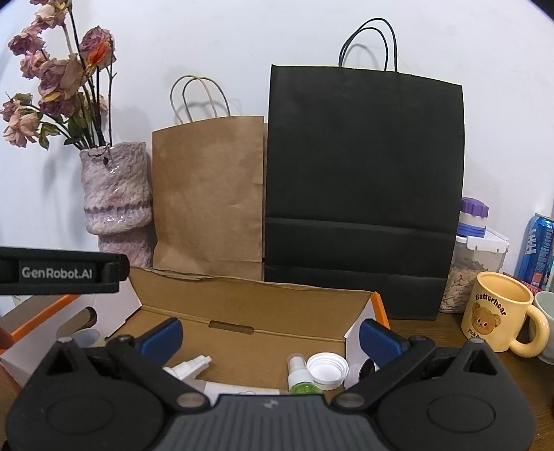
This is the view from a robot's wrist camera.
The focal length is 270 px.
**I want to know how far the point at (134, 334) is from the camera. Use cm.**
about 29 cm

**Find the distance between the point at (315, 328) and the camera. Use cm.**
about 30 cm

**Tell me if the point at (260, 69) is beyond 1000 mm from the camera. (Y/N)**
N

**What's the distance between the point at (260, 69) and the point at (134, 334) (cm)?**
about 44 cm

